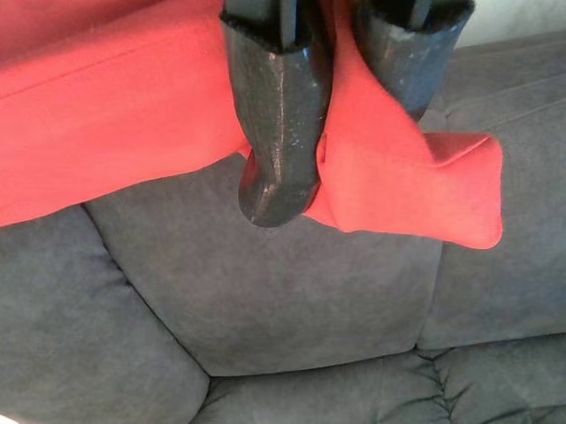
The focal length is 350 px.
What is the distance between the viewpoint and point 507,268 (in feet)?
1.738

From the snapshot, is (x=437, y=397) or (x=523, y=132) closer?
(x=523, y=132)

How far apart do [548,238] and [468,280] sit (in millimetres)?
127

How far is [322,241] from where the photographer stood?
474 mm

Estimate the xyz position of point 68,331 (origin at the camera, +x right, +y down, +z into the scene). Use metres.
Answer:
(-0.280, 0.151, 0.445)

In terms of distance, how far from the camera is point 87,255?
43.8cm

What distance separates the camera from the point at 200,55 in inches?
2.80

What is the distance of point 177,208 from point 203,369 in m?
0.424

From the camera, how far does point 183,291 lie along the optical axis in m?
0.517

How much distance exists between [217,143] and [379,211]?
0.051 metres

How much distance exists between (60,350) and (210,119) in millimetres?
500

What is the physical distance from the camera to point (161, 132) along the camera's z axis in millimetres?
90

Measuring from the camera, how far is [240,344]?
0.618 metres

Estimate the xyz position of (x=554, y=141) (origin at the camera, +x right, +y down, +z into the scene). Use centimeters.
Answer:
(33.5, -9.1, 42.9)

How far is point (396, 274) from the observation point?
0.526 m

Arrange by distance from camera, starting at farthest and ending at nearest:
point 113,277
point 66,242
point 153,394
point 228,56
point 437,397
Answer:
point 437,397 → point 153,394 → point 113,277 → point 66,242 → point 228,56

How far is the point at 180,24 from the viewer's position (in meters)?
0.067

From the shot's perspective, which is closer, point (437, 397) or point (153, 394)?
point (153, 394)

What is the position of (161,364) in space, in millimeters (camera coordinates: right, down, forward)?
(-211, 255, 589)

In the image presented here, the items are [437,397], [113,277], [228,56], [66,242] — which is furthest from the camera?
[437,397]

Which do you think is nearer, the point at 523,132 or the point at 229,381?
the point at 523,132

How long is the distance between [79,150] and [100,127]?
16mm

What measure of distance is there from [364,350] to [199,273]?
385 mm
